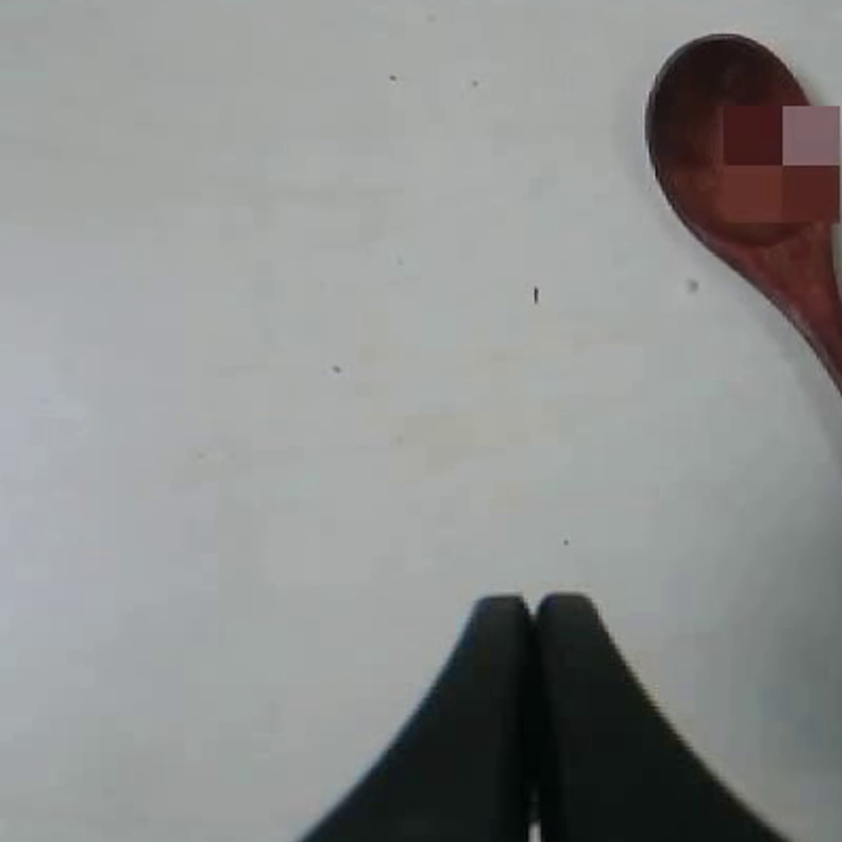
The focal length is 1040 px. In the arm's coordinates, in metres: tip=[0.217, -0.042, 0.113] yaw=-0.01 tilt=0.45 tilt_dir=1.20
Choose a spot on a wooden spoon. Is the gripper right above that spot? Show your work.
Wooden spoon: at (785, 259)
Going straight down, the gripper lands at: (438, 568)
Offset right in the image ≈ 0.080 m
Offset up in the image ≈ 0.072 m
Image right, in the arm's axes = (cos(yaw), sin(yaw)) = (cos(-0.01), sin(-0.01)) = (1.000, -0.010)
Image up, in the arm's axes = (-sin(yaw), cos(yaw)) = (0.010, 1.000)
Move = offset right · image right + offset up · image up = 0.080 · (1.000, -0.010) + 0.072 · (0.010, 1.000) = (0.081, 0.071) m
Target = tip + move = (0.217, -0.042) + (0.081, 0.071) = (0.298, 0.029) m
Length of the move = √(0.081² + 0.071²) = 0.108 m
Lined up (within 0.02 m)? 0.108 ≥ 0.02, so no
